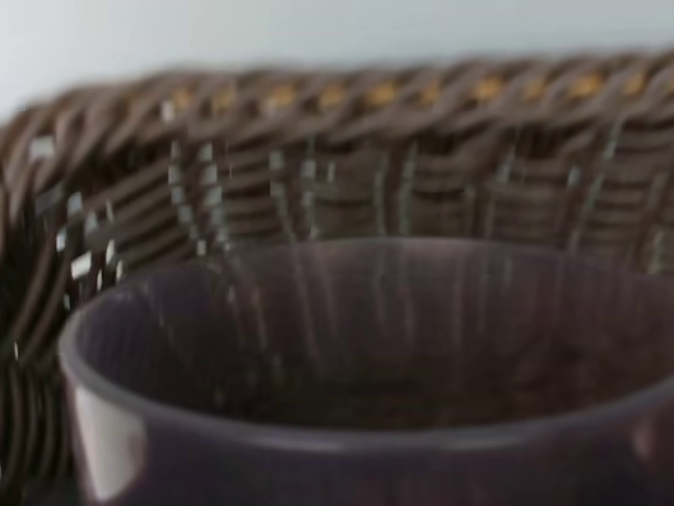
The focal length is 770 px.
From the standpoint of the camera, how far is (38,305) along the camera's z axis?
14.7 centimetres

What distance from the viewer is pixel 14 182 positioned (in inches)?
5.61

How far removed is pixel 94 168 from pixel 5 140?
0.016m

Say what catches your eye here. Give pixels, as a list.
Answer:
- translucent mauve cup (377,367)

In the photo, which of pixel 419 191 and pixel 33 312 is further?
pixel 419 191

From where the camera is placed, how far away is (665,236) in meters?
0.187

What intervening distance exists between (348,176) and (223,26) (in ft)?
0.264

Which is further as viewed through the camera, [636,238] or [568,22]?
[568,22]

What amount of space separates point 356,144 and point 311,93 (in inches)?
0.55

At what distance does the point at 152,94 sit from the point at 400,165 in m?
0.052

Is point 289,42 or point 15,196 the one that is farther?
point 289,42

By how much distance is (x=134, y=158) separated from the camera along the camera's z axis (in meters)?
0.153

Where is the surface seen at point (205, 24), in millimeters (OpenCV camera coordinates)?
(-37, -64, 221)

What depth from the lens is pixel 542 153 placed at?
16.4 centimetres

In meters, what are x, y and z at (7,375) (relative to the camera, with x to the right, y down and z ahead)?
(-0.059, 0.022, 0.141)

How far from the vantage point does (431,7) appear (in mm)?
212

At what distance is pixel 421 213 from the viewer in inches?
6.89

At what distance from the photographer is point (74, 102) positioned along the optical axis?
5.90 inches
